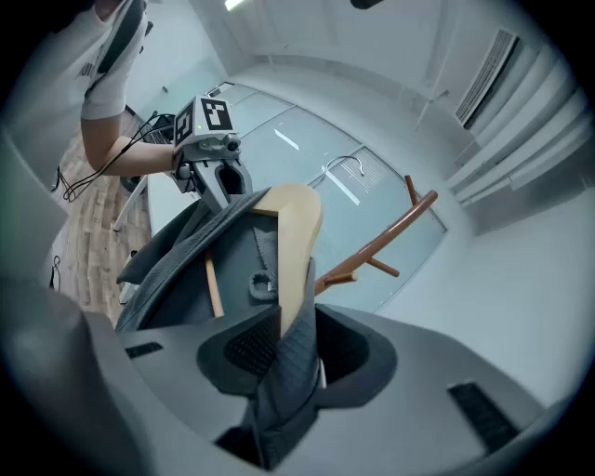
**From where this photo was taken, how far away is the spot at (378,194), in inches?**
That's 36.3 inches.

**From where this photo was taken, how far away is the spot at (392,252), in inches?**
That's 32.7 inches.

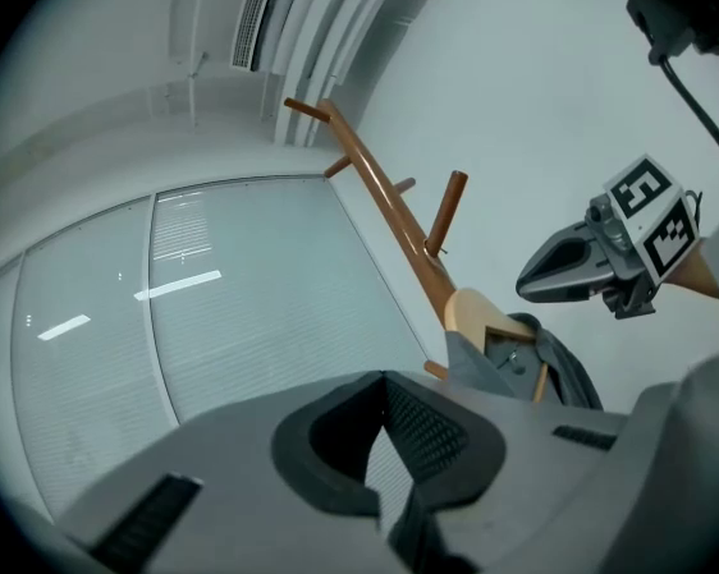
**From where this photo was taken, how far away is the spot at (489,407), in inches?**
That's 2.3 inches.

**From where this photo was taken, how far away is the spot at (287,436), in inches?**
That's 2.1 inches.

